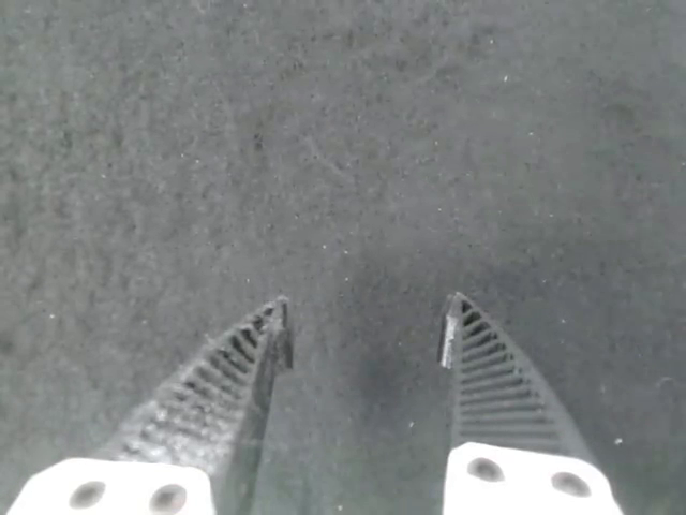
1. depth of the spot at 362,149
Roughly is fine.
Roughly 16cm.
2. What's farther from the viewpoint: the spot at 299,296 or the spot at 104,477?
That's the spot at 299,296.
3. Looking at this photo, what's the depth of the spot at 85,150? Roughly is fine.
17cm from the camera.
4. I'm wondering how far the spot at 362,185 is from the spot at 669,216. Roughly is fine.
~10cm
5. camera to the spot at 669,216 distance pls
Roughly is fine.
I'd estimate 15cm.
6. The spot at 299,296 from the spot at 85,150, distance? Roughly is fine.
Close to 9cm.
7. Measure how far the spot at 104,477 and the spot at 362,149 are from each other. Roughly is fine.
Around 12cm.
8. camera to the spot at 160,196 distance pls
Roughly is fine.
16cm from the camera.
